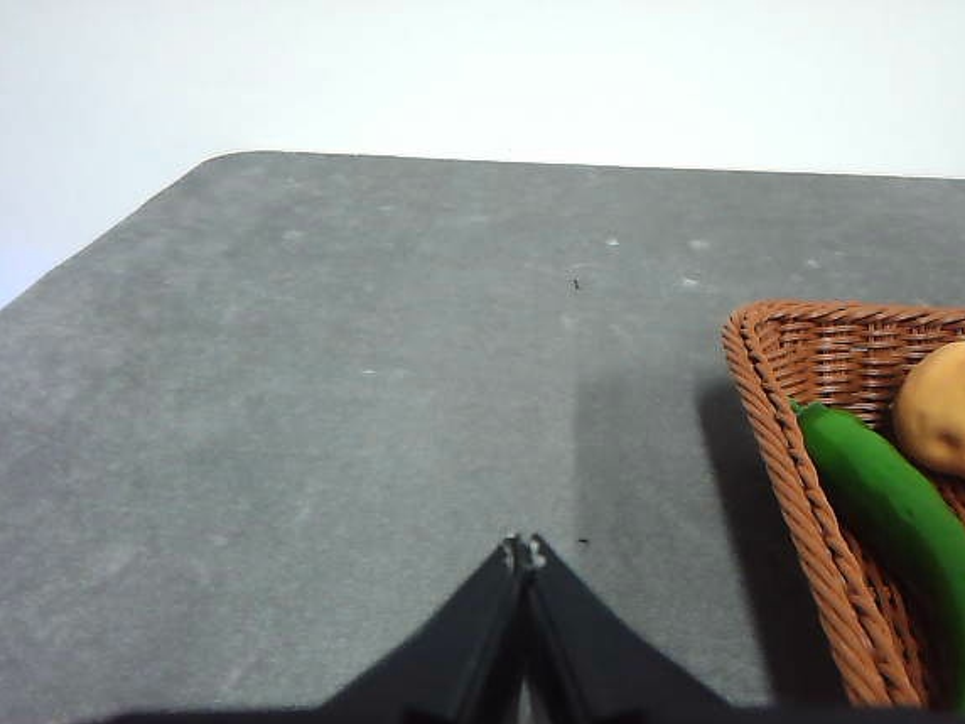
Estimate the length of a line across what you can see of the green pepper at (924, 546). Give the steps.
Physical size ~ 3.0 cm
Edges: (887, 569), (962, 524)
Size in the image = sqrt((962 - 887)**2 + (569 - 524)**2) = 87 px
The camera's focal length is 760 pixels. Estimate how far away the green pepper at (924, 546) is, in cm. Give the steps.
Distance from the camera = focal length * physical size / size in the image = 760 * 3.0 / 87 = 26.2 cm
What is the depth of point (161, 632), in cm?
26.4
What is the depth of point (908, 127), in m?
0.723
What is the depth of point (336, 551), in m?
0.299
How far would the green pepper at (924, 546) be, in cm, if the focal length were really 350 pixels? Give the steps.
Distance from the camera = focal length * physical size / size in the image = 350 * 3.0 / 87 = 12.1 cm
